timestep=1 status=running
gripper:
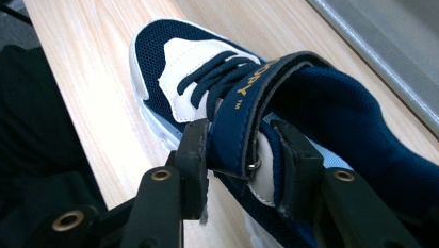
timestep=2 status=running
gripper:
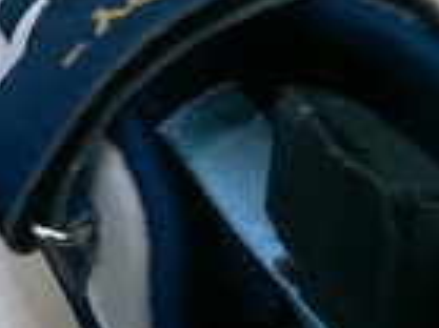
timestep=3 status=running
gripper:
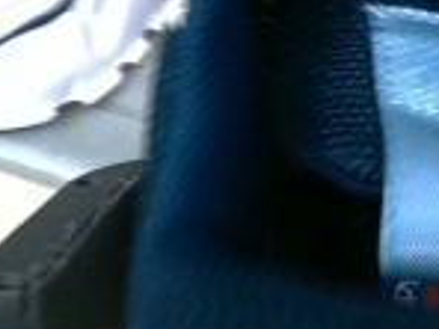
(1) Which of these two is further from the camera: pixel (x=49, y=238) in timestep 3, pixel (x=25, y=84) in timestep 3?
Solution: Pixel (x=25, y=84) in timestep 3.
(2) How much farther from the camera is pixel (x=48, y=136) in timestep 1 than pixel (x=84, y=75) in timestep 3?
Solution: 10.6 cm.
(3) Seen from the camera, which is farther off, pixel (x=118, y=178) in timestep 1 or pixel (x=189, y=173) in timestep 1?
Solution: Pixel (x=118, y=178) in timestep 1.
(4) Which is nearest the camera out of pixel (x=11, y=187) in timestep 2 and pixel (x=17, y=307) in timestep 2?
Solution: Pixel (x=11, y=187) in timestep 2.
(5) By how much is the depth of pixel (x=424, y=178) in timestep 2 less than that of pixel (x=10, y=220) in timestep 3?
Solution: 10.3 cm.
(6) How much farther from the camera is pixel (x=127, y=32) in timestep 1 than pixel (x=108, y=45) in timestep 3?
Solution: 3.9 cm.
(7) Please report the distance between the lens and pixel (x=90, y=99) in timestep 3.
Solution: Around 18.7 cm.
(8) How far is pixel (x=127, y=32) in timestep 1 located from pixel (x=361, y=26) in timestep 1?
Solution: Around 21.7 cm.
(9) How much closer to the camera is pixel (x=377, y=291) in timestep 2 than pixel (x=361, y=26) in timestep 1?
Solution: 12.6 cm.
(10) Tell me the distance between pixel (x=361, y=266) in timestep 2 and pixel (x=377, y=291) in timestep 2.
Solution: Around 0.4 cm.
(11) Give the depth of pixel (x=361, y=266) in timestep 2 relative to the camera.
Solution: Around 8.3 cm.
